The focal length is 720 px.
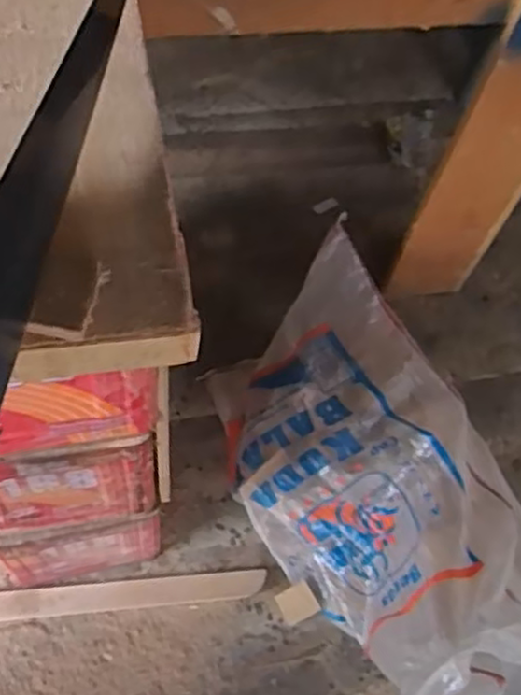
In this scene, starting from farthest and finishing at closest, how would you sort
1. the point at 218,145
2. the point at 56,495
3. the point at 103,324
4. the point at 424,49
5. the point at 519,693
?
the point at 424,49
the point at 218,145
the point at 519,693
the point at 56,495
the point at 103,324

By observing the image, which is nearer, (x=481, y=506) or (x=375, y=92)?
(x=481, y=506)

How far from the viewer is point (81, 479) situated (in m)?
0.758

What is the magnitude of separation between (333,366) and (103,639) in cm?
56.5

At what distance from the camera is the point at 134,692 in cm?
103.2

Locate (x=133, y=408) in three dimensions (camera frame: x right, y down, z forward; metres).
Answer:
(-0.117, 0.057, 0.648)

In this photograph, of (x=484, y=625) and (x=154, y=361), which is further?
(x=484, y=625)

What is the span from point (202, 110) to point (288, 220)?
0.348m

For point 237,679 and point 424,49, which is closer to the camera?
point 237,679

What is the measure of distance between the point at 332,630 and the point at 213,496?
29.1 centimetres

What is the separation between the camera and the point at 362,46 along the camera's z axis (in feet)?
5.698

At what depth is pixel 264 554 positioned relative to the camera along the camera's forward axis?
3.778ft

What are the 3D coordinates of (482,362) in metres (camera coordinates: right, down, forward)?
(0.414, 0.035, 1.381)

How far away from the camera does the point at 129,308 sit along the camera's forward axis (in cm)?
46.0

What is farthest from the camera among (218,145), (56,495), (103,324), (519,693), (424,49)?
(424,49)

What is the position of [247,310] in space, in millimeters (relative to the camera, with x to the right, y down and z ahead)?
(-26, -64, 1369)

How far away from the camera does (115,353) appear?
1.547ft

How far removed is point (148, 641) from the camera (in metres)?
1.066

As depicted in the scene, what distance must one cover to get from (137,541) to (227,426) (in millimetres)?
260

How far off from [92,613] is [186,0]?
857 mm

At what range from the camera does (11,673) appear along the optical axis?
102.4cm

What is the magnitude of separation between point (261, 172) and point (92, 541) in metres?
0.898

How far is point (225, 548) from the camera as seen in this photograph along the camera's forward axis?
1.151 m
